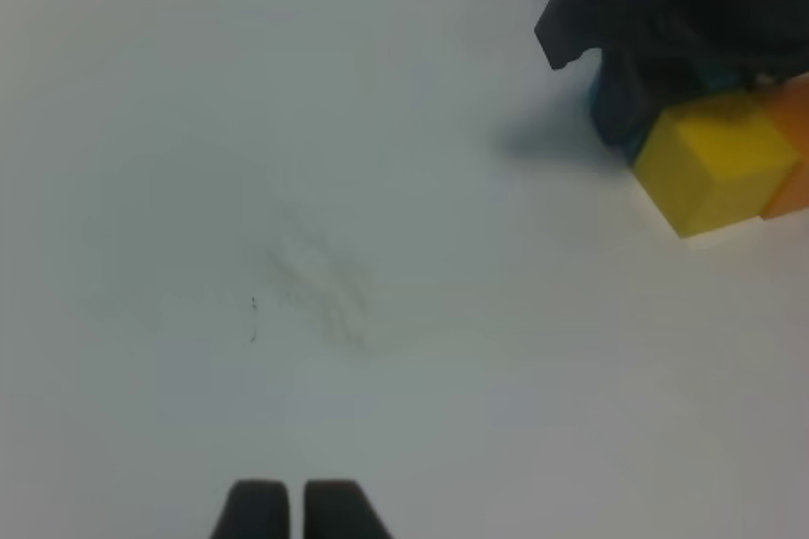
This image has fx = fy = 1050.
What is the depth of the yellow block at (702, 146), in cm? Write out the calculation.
True size ≈ 5.2 cm
Edges: (672, 107), (754, 216)
Size in the image = √((754 - 672)² + (216 - 107)²) = 136 px
Distance from the camera = focal length × true size / size in the image = 1050 × 5.2 / 136 = 40.1 cm
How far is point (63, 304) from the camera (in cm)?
35.8
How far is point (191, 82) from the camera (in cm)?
42.0
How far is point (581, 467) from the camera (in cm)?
33.3
